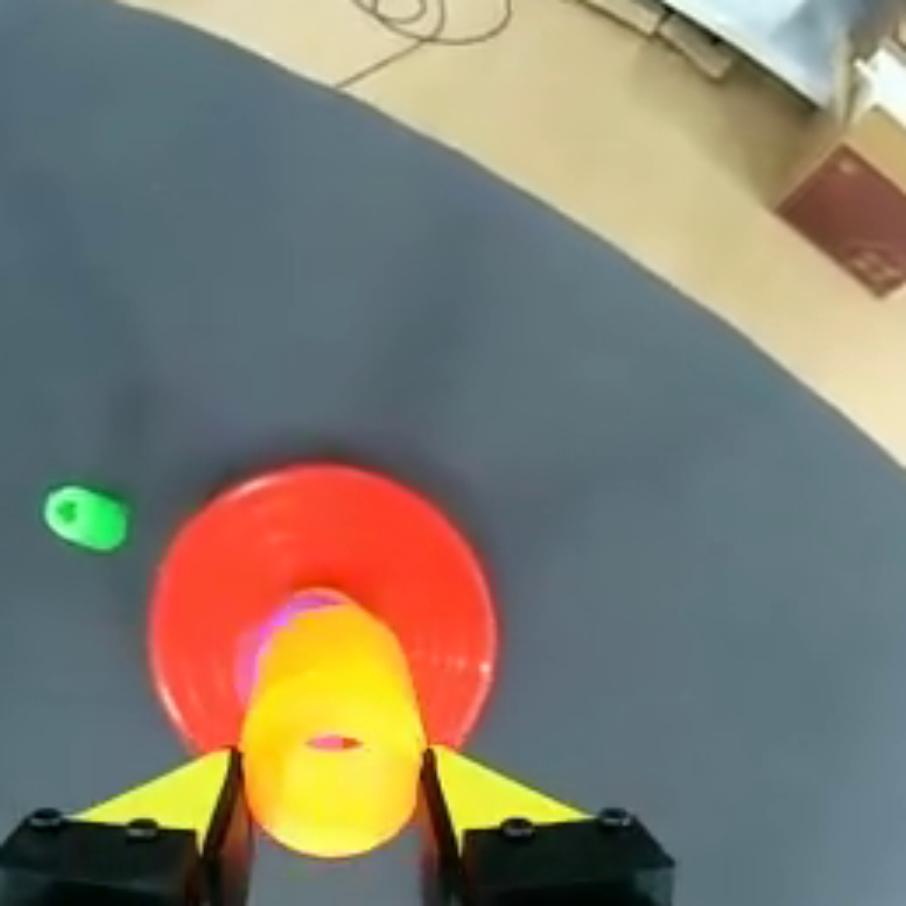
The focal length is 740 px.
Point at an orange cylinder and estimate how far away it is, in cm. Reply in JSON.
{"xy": [334, 743], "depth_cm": 12.4}
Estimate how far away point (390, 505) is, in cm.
37.1
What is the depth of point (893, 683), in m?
0.379
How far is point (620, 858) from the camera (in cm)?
8.9
